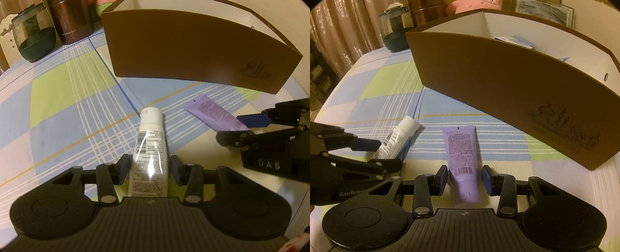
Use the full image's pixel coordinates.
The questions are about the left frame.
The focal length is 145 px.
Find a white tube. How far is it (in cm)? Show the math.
Pixel: (150, 153)
Opposite edges: (133, 151), (167, 152)
Size in the image = √((167 - 133)² + (152 - 151)²) = 34 px
Actual size ≈ 3.6 cm
Depth = focal length × actual size / size in the image = 145 × 3.6 / 34 = 15.4 cm
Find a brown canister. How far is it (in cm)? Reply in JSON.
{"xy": [74, 19], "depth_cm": 26.6}
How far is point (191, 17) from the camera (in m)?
0.13
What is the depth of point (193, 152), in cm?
17.0
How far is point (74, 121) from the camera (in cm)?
19.1
